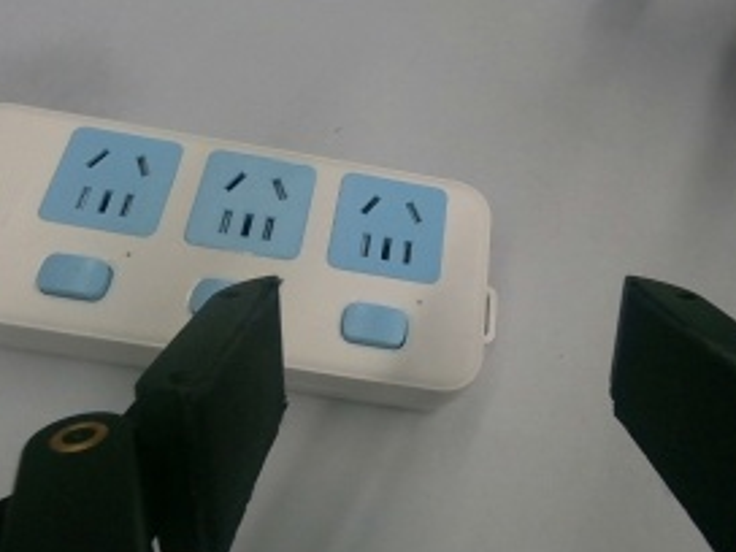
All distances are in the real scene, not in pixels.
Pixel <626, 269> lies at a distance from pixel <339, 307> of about twelve centimetres.
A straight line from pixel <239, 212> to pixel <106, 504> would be thirteen centimetres long.
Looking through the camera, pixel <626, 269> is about twenty-two centimetres away.
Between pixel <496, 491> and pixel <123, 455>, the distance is fourteen centimetres.
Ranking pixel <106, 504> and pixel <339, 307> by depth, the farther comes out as pixel <339, 307>.
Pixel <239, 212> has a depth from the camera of eighteen centimetres.
